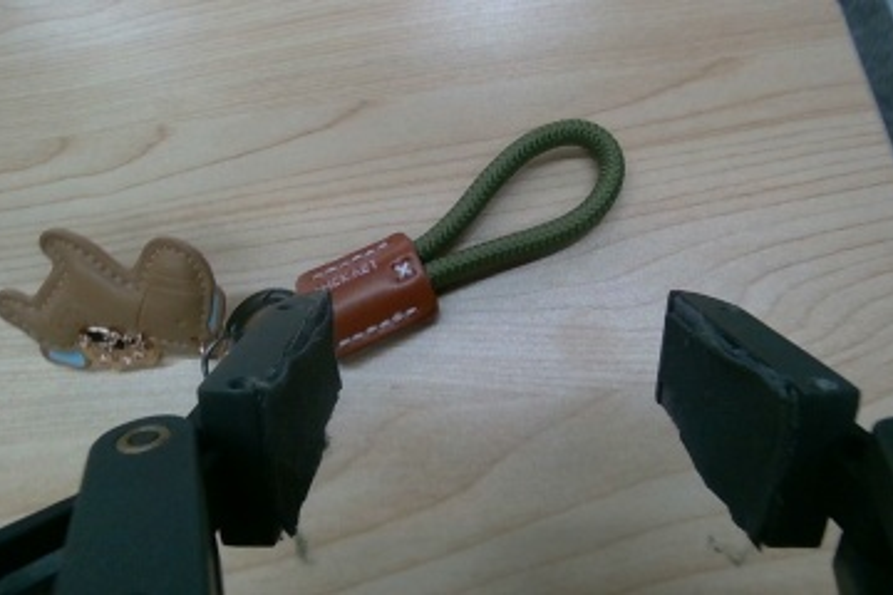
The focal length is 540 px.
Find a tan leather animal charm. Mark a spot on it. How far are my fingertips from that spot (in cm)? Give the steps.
Where the fingertips would meet: at (498, 328), depth ≈ 11.2 cm
Tan leather animal charm: at (117, 298), depth ≈ 13.3 cm
Forward = object depth - fingertip depth = 13.3 - 11.2 = 2.1 cm
Right of the fingertips ≈ -9.2 cm
Down from the fingertips ≈ -0.6 cm
Total distance = √(forward² + right² + down²) = √(2.1² + (-9.2)² + (-0.6)²) = 9.5 cm
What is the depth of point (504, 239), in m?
0.145
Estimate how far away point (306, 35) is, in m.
0.179
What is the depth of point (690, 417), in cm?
8.7
